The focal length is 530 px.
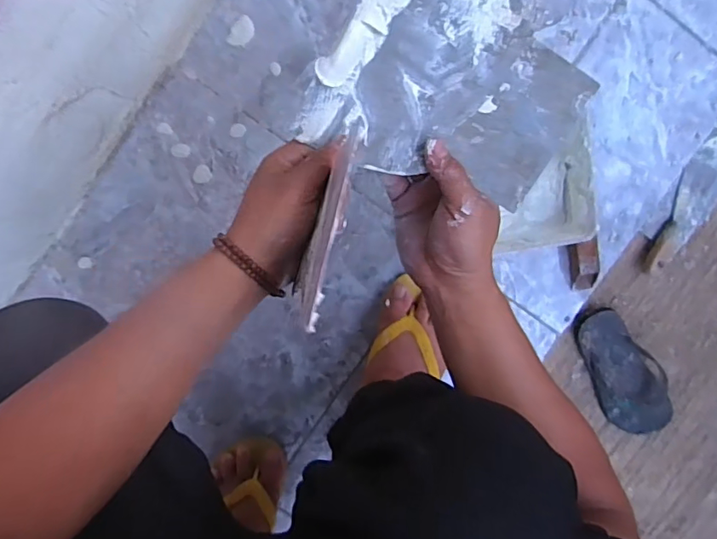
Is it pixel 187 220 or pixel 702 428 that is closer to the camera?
pixel 187 220

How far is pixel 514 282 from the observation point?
0.685 metres

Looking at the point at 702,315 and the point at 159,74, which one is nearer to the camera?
the point at 159,74

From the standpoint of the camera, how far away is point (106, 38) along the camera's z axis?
0.476m

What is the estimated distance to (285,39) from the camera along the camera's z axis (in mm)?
610

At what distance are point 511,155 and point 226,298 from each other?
239 millimetres

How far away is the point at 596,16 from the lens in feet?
2.074

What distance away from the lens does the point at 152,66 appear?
0.577 m

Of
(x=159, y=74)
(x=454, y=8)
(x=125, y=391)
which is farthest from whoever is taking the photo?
(x=159, y=74)

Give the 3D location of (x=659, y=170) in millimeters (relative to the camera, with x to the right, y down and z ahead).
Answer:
(382, -126, 659)

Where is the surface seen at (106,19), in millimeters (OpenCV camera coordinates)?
(-220, -219, 455)

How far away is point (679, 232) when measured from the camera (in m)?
0.722

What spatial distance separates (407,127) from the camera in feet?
1.296

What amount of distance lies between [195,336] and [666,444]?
74.9cm

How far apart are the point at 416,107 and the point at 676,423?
0.681 meters

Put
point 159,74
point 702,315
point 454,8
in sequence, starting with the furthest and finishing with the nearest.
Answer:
point 702,315 > point 159,74 > point 454,8

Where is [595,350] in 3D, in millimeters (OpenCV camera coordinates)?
(336, 113, 744)

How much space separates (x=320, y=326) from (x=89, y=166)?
333 mm

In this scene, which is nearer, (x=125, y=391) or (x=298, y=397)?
(x=125, y=391)

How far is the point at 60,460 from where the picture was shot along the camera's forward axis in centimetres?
30.3

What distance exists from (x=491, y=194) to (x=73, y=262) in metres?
0.515

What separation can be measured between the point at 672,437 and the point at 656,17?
1.936 ft

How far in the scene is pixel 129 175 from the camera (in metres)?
0.636
